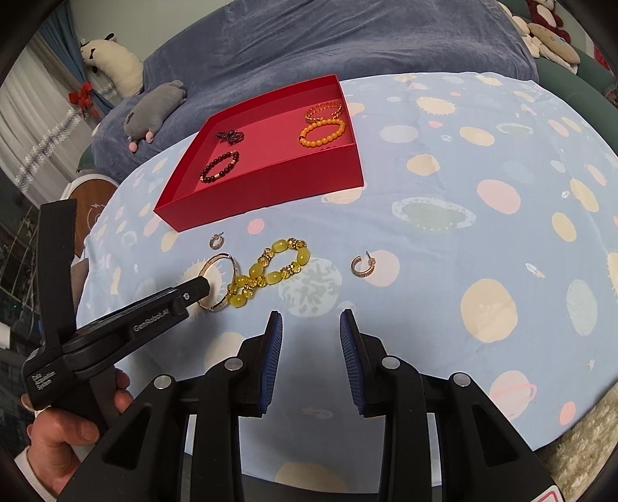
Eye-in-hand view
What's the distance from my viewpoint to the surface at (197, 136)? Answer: 326 millimetres
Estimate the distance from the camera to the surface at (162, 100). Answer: 867 millimetres
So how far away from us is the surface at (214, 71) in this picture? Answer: 950 millimetres
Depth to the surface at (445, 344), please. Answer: 131 millimetres
